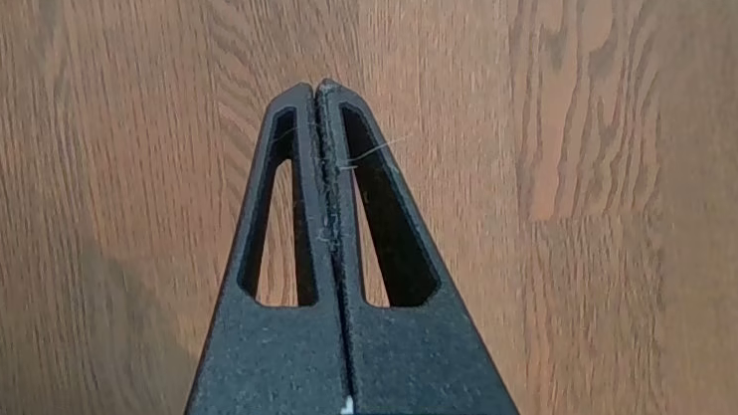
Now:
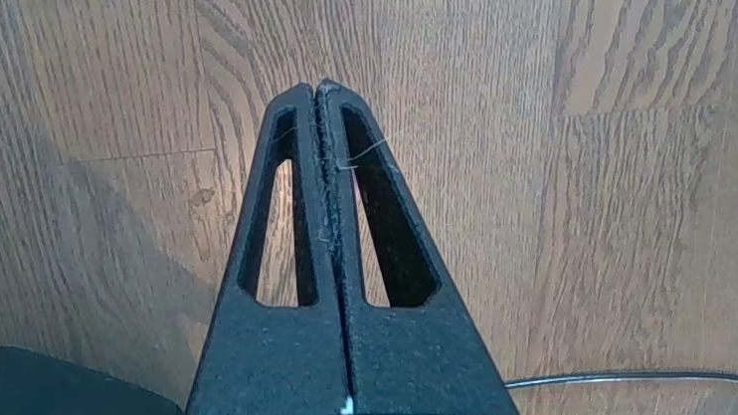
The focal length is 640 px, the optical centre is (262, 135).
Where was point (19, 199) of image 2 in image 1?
[62, 294]
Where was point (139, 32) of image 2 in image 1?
[175, 147]
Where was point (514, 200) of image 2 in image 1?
[497, 298]
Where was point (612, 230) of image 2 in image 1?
[590, 329]
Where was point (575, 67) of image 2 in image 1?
[533, 177]
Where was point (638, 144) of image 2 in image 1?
[599, 246]
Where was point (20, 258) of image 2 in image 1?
[56, 352]
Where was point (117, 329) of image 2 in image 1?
out of view
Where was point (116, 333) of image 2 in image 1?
out of view
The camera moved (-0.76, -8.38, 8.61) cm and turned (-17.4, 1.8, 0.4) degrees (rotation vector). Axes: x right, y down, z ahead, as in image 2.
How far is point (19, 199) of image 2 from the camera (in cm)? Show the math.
Match in image 1: (62, 294)
Lens distortion: small
With the camera's turn undone = (62, 294) rotated by (17.4, -1.8, -0.4) degrees = (46, 98)
Shift in y = 98 - 199 = -101 px
Pixels from centre = 98 - 135 = -37 px
Depth = (focal length * move down - pixels from centre * move ahead) / shift = (640 * (-8.38) - (-37) * 8.61) / (-101) = (-5363.2 - (-318.57)) / (-101) = -5044.63 / (-101) = 49.9 cm
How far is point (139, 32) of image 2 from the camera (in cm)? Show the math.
Match in image 1: (175, 147)
Lens distortion: small
With the camera's turn undone = (175, 147) rotated by (17.4, -1.8, -0.4) degrees = (150, -52)
Shift in y = -52 - 32 = -84 px
Pixels from centre = -52 - 135 = -187 px
Depth = (focal length * move down - pixels from centre * move ahead) / shift = (640 * (-8.38) - (-187) * 8.61) / (-84) = (-5363.2 - (-1610.07)) / (-84) = -3753.13 / (-84) = 44.7 cm
